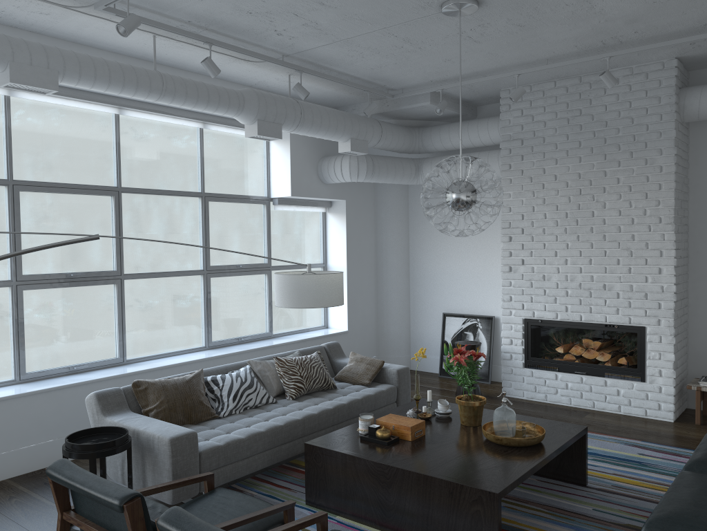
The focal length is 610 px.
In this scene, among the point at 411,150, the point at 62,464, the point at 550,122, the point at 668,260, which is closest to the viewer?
the point at 62,464

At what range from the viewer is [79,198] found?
2081 centimetres

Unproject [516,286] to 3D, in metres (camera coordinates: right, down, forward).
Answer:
(1.69, 0.22, 6.34)

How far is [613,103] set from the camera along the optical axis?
224 inches

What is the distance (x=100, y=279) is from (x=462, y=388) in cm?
371

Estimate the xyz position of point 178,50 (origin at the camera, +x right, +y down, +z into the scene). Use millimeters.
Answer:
(-1416, -1740, 4954)

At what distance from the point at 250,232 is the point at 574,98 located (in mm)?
22531

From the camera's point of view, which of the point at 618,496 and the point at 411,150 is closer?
the point at 618,496

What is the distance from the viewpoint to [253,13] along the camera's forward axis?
4.19m

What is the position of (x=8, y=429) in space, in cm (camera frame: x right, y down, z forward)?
(-248, 118, 440)

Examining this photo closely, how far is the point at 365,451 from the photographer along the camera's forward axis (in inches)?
144

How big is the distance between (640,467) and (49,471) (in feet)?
12.6

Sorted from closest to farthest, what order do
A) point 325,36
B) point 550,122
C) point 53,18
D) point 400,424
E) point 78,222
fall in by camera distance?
point 400,424 < point 53,18 < point 325,36 < point 550,122 < point 78,222

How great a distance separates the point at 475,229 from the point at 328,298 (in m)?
1.17

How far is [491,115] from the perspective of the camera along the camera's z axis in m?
7.08

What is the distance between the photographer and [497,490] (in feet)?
10.0

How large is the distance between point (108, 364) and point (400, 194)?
13.3ft

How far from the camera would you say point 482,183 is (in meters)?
3.91

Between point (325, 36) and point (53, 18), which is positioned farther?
point (325, 36)

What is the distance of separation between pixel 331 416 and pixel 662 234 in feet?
11.0

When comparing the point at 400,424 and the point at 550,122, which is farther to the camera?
the point at 550,122

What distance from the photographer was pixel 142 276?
5.59 metres

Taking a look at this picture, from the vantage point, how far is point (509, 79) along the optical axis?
6.02 m
